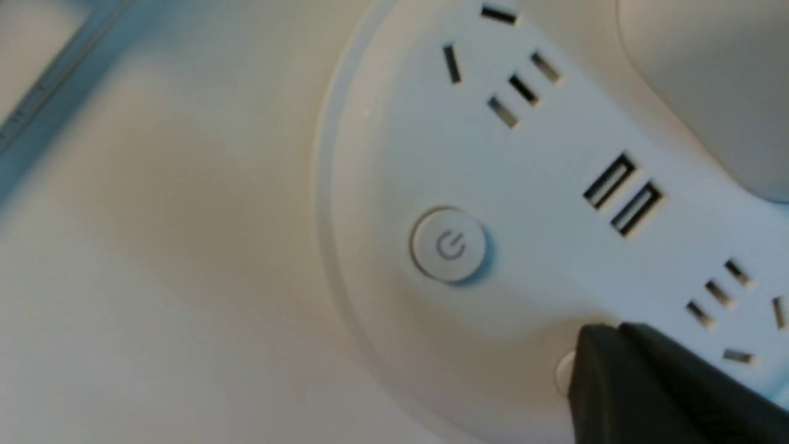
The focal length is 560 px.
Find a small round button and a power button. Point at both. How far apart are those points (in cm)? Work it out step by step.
Small round button: at (562, 373), depth: about 11.7 cm
Power button: at (449, 245), depth: about 11.0 cm
Offset in the image plane: about 3.6 cm
Depth offset = 11.7 - 11.0 = 0.7 cm
Straight-line distance = sqrt(offset in the image plane^2 + depth offset^2) = sqrt(3.6^2 + 0.7^2) = 3.7 cm
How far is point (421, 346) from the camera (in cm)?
11.5
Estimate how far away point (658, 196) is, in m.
0.115
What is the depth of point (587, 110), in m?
0.111
